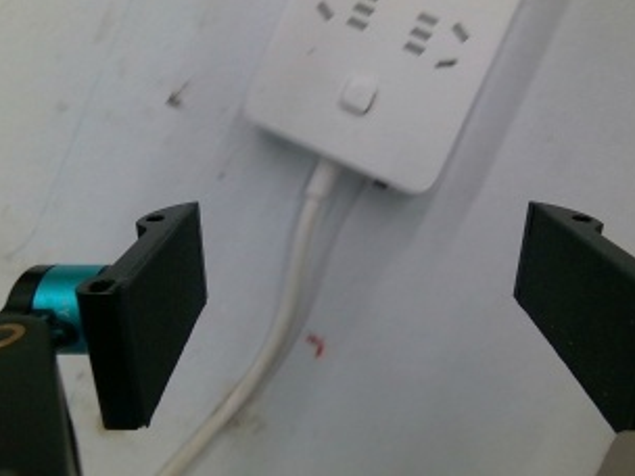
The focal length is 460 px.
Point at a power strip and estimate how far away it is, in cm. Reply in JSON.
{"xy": [381, 53], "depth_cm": 18.5}
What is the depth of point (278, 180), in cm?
21.9
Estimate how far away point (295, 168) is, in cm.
21.8
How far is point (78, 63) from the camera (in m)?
0.22
